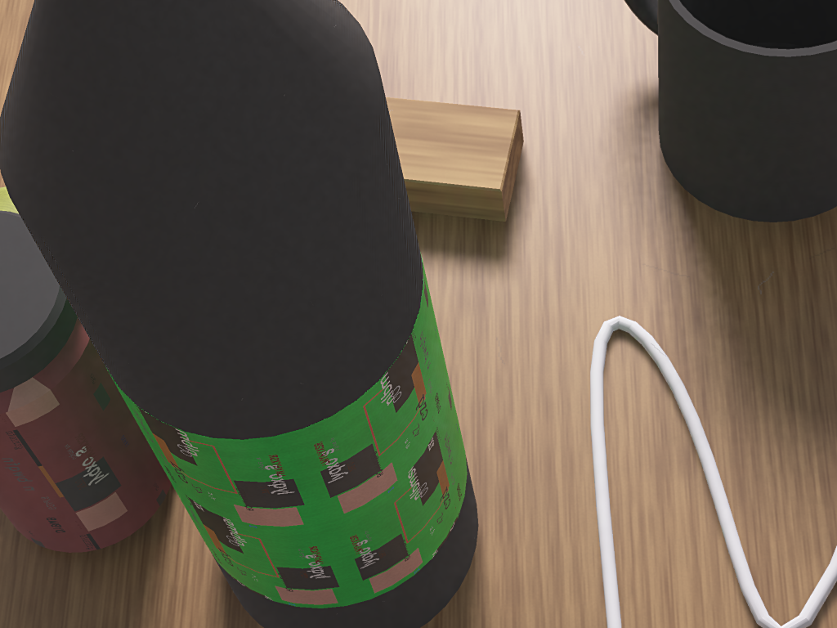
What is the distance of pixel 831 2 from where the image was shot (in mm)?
638

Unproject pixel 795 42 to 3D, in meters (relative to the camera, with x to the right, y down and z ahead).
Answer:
(0.144, -0.103, 0.666)

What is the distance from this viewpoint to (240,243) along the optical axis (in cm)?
36.8

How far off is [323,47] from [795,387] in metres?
0.28

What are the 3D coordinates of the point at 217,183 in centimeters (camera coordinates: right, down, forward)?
(-4.2, -2.7, 36.1)

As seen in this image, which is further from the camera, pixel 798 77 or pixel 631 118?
pixel 631 118

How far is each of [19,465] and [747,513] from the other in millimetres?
235

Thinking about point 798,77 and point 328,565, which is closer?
point 328,565

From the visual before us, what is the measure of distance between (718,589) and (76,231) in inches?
10.92

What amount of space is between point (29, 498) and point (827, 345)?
274 mm

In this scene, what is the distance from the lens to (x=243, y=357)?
1.319 feet

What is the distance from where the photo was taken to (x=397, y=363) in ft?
1.46

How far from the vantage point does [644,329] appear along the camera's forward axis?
24.09 inches

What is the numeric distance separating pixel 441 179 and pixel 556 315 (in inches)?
2.55

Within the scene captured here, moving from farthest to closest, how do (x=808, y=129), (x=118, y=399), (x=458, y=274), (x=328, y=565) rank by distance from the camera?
(x=458, y=274), (x=808, y=129), (x=118, y=399), (x=328, y=565)

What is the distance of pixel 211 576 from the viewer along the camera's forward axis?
0.59 m

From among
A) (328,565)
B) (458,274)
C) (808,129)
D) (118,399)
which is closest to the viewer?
(328,565)

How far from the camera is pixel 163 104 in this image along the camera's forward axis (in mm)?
350

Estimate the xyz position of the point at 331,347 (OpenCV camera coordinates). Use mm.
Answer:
(-21, 8, 414)

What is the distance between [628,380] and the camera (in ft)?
1.99

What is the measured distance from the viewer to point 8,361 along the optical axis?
0.49m

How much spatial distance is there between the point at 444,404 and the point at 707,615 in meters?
0.13
